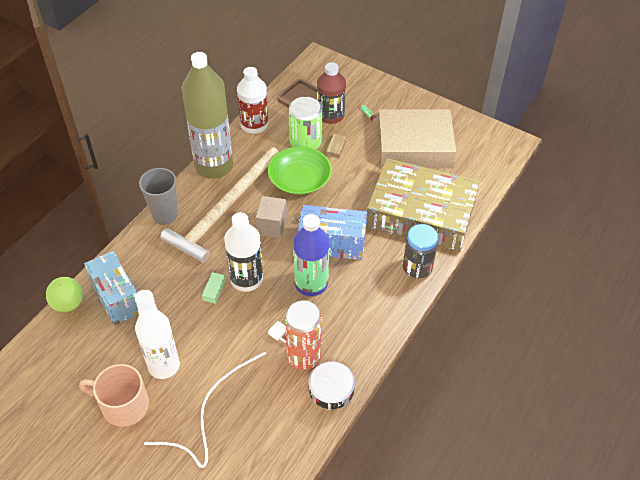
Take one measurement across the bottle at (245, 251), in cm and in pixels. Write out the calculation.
True span ≈ 6.5 cm
Opposite edges: (226, 253), (260, 250)
Apparent span = √((260 − 226)² + (253 − 250)²) = 34 px
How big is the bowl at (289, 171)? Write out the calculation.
True span ≈ 13.8 cm
Opposite edges: (268, 171), (330, 171)
Apparent span = 330 − 268 = 62 px
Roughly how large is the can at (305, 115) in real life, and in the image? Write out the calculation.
True span ≈ 11.0 cm
Opposite edges: (305, 97), (305, 146)
Apparent span = 146 − 97 = 49 px
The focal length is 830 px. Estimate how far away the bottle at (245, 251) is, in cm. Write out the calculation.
Depth = focal length × true span ÷ apparent span = 830 × 6.5 ÷ 34 = 158.7 cm
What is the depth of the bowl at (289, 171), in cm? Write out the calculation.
Depth = focal length × true span ÷ apparent span = 830 × 13.8 ÷ 62 = 184.7 cm
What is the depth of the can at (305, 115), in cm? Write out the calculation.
Depth = focal length × true span ÷ apparent span = 830 × 11.0 ÷ 49 = 186.3 cm
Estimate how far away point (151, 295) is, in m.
1.39
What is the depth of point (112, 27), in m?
3.51
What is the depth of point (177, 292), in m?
1.68
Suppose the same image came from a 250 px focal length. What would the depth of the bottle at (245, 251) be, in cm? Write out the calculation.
Depth = focal length × true span ÷ apparent span = 250 × 6.5 ÷ 34 = 47.8 cm
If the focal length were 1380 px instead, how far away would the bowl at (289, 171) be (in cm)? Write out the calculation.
Depth = focal length × true span ÷ apparent span = 1380 × 13.8 ÷ 62 = 307.2 cm
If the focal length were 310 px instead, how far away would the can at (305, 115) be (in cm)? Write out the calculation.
Depth = focal length × true span ÷ apparent span = 310 × 11.0 ÷ 49 = 69.6 cm
